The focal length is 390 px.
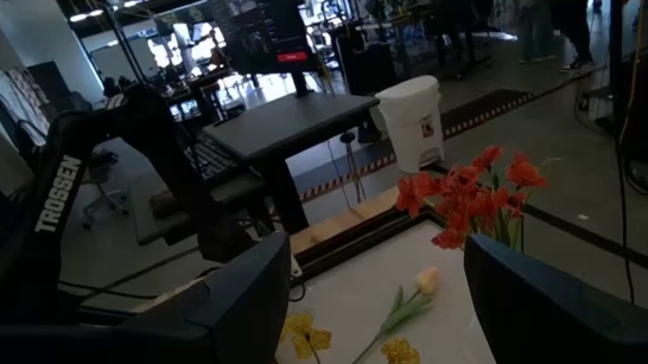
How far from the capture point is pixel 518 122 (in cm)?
298.7

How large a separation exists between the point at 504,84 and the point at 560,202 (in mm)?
2136

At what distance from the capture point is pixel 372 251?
0.75 metres

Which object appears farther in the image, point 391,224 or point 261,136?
point 261,136

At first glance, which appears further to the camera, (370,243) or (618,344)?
(370,243)

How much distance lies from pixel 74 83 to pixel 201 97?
81.79 inches

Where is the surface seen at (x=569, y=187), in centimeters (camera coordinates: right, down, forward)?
(138.6, 3.3, 209.5)

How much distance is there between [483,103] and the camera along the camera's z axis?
11.570 feet

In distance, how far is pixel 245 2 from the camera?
1.17m

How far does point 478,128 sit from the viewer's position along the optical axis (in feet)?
10.10

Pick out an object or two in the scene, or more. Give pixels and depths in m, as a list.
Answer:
- peach bud [426, 280]: 0.601 m
- red flowers [467, 192]: 0.331 m

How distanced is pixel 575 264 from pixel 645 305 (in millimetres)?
294

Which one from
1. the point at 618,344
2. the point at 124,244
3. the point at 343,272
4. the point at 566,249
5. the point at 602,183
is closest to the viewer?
the point at 618,344

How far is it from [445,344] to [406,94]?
2186 millimetres

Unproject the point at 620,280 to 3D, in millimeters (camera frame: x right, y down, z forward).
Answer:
(1193, 397, 1477)

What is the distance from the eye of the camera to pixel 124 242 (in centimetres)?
314.0

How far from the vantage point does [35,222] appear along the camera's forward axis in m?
0.45

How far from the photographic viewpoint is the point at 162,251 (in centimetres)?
281.4
